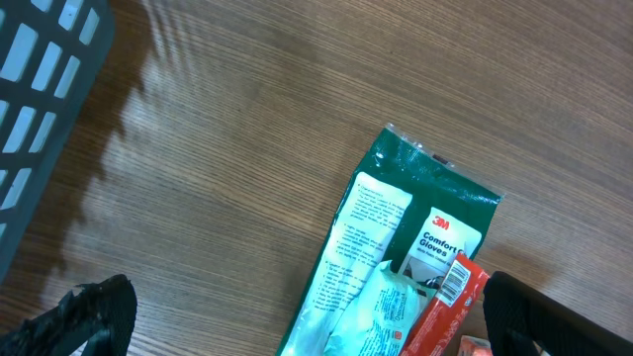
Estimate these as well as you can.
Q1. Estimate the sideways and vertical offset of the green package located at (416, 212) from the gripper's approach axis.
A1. Right 8.4 cm and down 7.3 cm

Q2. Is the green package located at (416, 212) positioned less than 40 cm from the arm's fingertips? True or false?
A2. True

